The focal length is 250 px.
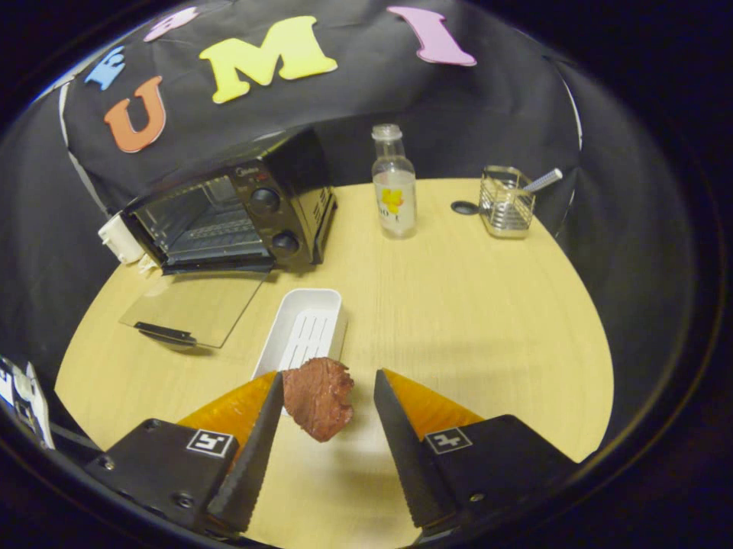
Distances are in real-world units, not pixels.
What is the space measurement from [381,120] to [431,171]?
204 millimetres

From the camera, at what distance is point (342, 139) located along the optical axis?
1.746ft

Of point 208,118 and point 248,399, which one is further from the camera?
point 208,118

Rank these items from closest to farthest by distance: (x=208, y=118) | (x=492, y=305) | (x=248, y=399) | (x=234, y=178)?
(x=248, y=399) < (x=234, y=178) < (x=492, y=305) < (x=208, y=118)

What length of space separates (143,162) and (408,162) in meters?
0.866

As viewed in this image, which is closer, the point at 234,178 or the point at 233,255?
the point at 234,178

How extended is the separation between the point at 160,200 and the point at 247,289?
0.222 meters

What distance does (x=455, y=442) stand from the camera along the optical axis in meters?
0.062

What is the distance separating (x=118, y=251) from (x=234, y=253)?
491mm

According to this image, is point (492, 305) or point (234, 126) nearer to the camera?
point (492, 305)

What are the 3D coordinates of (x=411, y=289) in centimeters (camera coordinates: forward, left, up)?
(31.5, -6.0, -2.1)

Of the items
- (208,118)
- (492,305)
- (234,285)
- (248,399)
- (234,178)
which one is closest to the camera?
(248,399)

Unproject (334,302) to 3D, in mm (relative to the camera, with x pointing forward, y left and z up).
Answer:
(282, 37, -37)

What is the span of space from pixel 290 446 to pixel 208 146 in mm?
799

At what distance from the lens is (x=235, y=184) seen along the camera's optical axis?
0.247 meters

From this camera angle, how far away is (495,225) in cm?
35.0

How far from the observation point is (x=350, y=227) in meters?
0.447

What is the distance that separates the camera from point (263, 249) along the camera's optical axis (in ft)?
1.198

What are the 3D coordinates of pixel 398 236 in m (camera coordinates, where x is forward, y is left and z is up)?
(0.386, -0.053, 0.068)

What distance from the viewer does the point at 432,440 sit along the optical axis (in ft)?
0.215

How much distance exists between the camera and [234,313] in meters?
0.320

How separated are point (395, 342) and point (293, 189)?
0.806 feet

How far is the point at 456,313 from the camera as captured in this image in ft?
0.905
